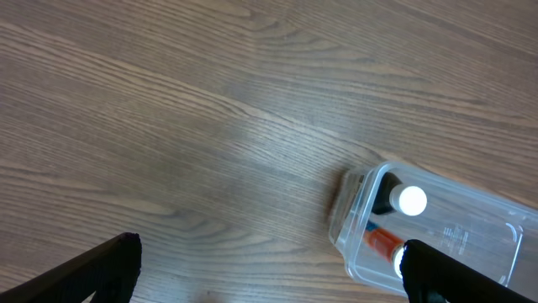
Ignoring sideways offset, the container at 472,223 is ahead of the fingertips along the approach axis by 24.6 cm.
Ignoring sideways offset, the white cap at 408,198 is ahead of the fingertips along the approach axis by 15.2 cm.
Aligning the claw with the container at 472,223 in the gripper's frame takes 30.1 cm to the right and 20.0 cm down.
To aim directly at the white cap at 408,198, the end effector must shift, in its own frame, down.
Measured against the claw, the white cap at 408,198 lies right.
